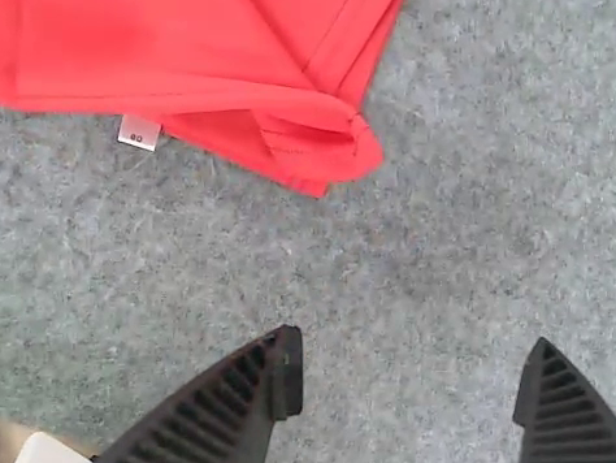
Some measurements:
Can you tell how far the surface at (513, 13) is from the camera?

Around 11.4 in

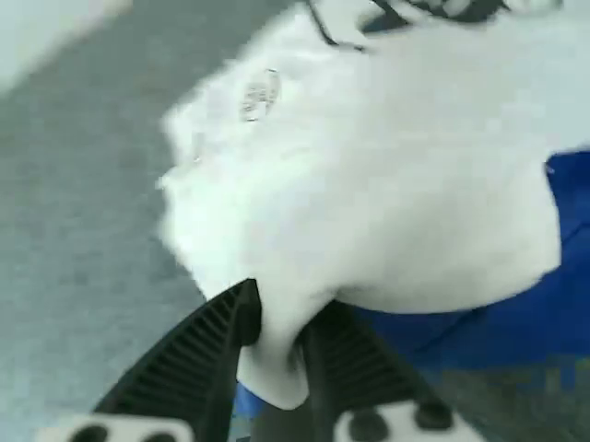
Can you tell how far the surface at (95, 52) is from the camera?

Around 14.2 in

